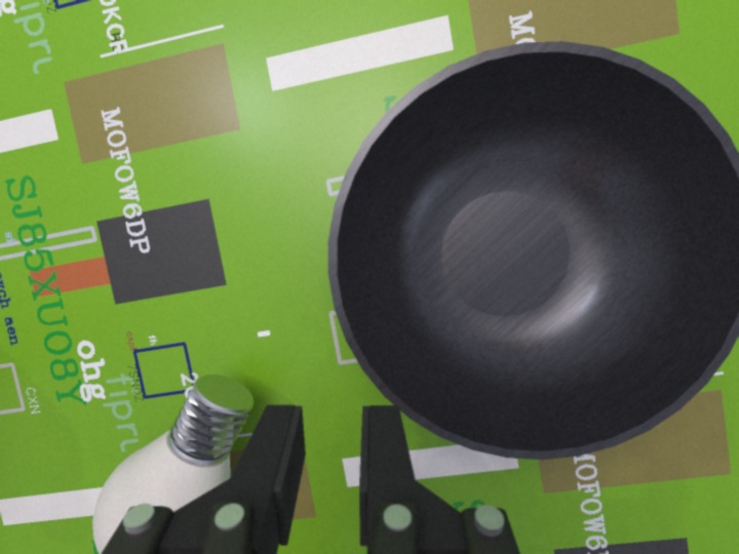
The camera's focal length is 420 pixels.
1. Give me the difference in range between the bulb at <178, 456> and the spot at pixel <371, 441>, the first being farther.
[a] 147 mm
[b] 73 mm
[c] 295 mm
[b]
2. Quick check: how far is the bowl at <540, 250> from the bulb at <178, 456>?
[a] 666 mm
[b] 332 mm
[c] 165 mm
[c]
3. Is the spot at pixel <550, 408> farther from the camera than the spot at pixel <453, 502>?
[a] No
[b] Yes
[a]
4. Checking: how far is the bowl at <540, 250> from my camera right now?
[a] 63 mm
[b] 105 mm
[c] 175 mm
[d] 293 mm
[c]
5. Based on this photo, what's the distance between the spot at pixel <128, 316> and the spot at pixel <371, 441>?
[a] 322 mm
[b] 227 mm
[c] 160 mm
[c]
